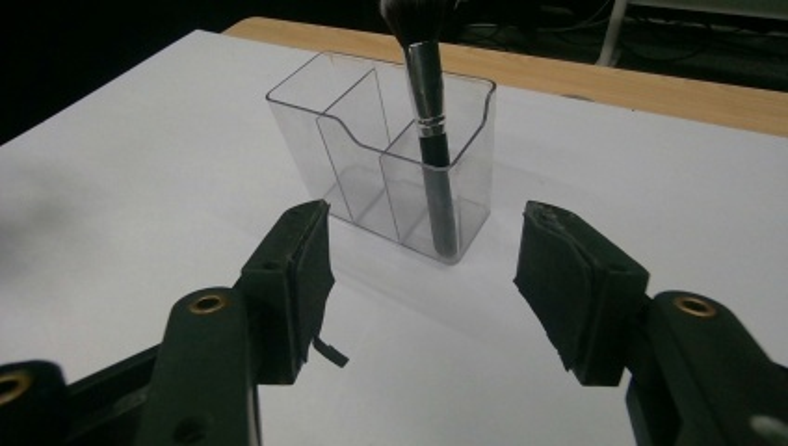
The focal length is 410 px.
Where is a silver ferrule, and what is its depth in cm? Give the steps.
Location: (422, 54)
Edges: (420, 44), (432, 134)
Size in the image = √((432 - 420)² + (134 - 44)²) = 91 px
Real size ≈ 4.8 cm
Distance from the camera = focal length × real size / size in the image = 410 × 4.8 / 91 = 21.6 cm
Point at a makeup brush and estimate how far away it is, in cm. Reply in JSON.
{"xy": [417, 23], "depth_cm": 20.7}
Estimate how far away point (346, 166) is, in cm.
24.7
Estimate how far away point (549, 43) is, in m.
1.810
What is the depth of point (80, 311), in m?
0.289
